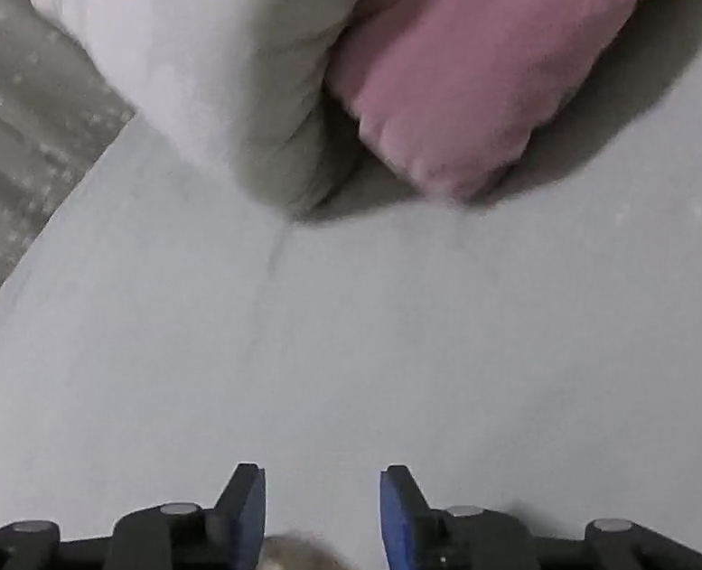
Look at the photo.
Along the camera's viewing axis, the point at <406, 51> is 9.8 inches out.
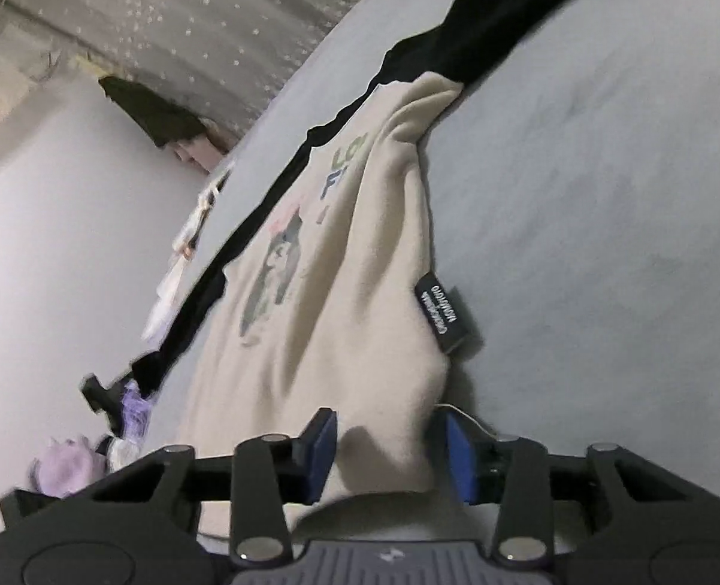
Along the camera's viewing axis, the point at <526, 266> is 6.2 inches out.
